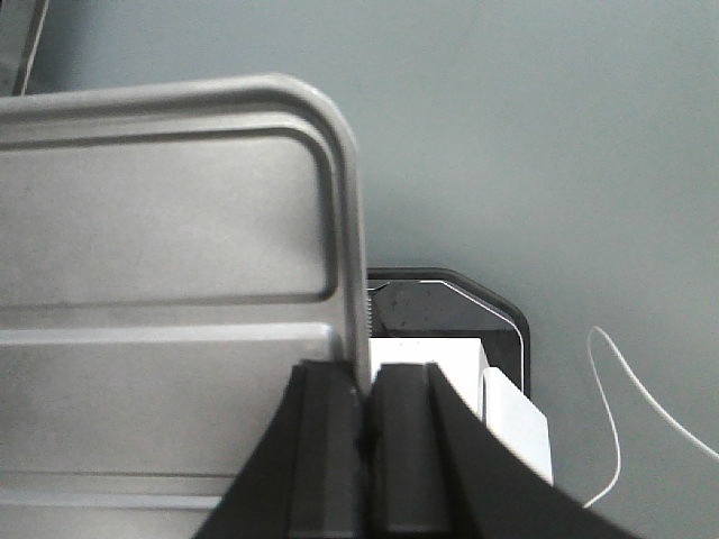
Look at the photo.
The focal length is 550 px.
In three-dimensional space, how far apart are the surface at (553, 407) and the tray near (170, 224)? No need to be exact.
37in.
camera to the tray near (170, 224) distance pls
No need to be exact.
4in.
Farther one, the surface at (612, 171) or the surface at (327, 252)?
The surface at (612, 171).
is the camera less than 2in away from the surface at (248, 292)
No.
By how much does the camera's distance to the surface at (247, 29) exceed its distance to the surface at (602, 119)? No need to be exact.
26in.
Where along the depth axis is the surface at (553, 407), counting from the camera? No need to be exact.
37in.
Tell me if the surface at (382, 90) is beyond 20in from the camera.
Yes.
